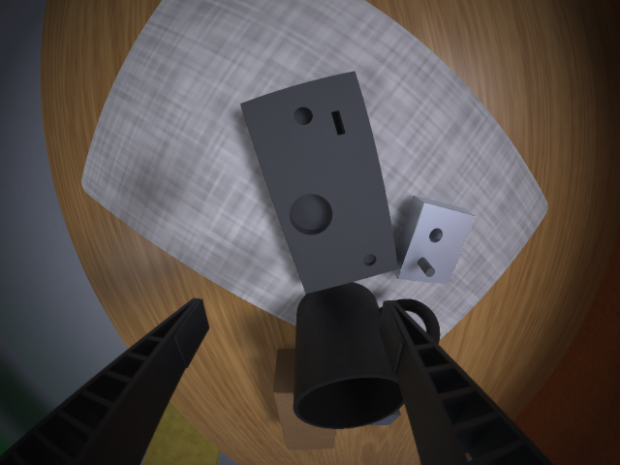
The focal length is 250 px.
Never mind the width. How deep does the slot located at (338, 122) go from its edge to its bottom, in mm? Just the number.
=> 10
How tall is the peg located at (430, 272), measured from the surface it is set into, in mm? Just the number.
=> 16
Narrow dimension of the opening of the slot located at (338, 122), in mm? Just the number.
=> 5
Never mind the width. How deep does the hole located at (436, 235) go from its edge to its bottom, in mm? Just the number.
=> 11
